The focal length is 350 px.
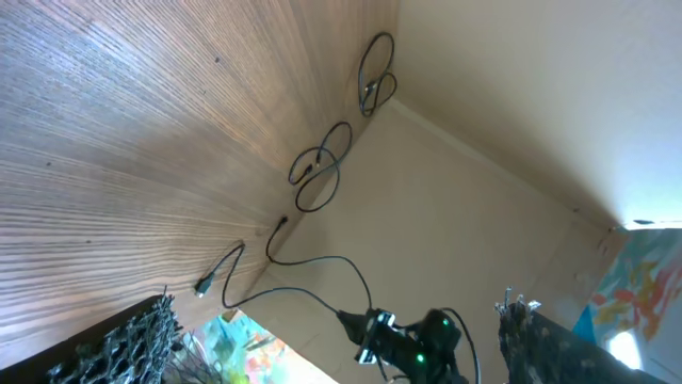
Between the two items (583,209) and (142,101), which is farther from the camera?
(583,209)

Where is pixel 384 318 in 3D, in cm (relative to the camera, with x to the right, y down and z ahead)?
(7.9, 23.4, 64.3)

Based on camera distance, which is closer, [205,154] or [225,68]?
[225,68]

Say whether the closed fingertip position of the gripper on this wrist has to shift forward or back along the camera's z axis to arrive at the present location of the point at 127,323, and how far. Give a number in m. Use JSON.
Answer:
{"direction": "back", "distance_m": 0.021}

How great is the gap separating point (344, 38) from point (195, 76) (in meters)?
0.294

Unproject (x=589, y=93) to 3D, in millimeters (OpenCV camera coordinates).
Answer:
(409, -164, 564)

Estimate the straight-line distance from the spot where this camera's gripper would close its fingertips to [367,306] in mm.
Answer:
942

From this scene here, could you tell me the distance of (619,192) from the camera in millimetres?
770

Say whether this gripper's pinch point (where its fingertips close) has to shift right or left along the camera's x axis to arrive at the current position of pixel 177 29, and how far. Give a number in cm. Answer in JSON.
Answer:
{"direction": "left", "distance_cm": 12.6}

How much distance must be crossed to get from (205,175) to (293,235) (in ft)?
2.036

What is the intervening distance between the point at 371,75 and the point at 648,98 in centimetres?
48.2

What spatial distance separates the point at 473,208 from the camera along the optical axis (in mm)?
991

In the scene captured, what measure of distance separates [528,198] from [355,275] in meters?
0.543

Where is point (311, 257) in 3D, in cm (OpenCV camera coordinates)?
(-8.8, 18.9, 101.7)

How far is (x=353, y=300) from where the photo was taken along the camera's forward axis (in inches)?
39.13

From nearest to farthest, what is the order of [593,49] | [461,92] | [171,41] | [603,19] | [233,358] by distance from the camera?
[171,41]
[603,19]
[593,49]
[461,92]
[233,358]

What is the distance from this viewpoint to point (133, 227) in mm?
368

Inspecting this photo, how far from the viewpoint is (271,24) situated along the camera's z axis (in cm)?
36.0

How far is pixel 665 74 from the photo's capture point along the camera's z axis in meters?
0.457

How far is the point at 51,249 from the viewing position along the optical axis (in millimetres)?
287

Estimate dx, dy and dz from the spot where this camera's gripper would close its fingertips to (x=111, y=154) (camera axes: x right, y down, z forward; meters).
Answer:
(-0.189, -0.066, 0.187)

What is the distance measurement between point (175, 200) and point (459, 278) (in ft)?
2.662

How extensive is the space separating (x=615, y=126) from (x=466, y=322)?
61.3 centimetres

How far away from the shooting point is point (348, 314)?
69.9 centimetres

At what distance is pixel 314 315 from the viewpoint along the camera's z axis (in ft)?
3.291

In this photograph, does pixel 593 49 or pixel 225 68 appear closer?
pixel 225 68

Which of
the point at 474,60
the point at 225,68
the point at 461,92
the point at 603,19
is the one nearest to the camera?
the point at 225,68
